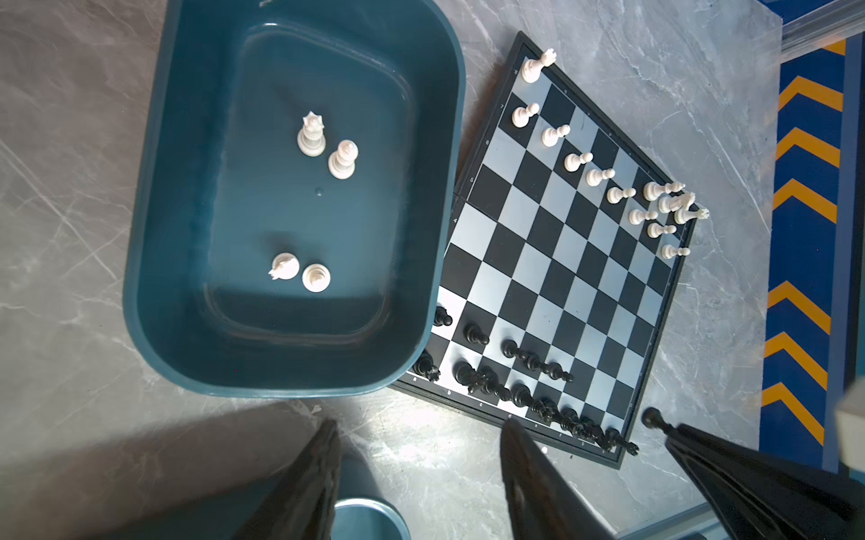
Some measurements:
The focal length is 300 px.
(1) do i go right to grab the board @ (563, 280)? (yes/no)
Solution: Yes
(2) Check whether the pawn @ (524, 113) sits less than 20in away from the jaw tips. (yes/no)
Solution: Yes
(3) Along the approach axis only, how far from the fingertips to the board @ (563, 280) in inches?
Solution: 8in
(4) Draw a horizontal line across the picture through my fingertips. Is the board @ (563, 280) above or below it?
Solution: Above
